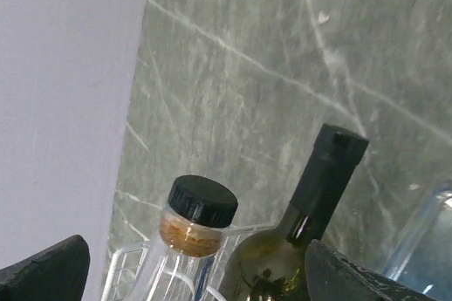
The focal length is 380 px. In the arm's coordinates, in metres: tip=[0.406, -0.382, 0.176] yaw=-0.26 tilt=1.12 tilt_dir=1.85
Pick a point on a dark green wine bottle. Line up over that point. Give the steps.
Dark green wine bottle: pixel (296, 236)
Spot straight below the gripper: (200, 243)
Error right in the image ≈ -0.024 m (measured parallel to the ground, though from here the point appears right of the landing spot)
Error up in the image ≈ -0.005 m
Image right, in the arm's axes = (cos(yaw), sin(yaw)) = (cos(-0.26), sin(-0.26)) = (0.966, -0.257)
Image up, in the arm's axes = (-sin(yaw), cos(yaw)) = (0.257, 0.966)
Move = error right × image right + error up × image up = -0.024 × (0.966, -0.257) + (-0.005) × (0.257, 0.966) = (-0.024, 0.001) m
New position = tip + move = (0.406, -0.382) + (-0.024, 0.001) = (0.382, -0.381) m
Distance to move = √((-0.024)² + 0.001²) = 0.024 m
Lined up to begin with (within 0.02 m)? 0.024 ≥ 0.02, so no
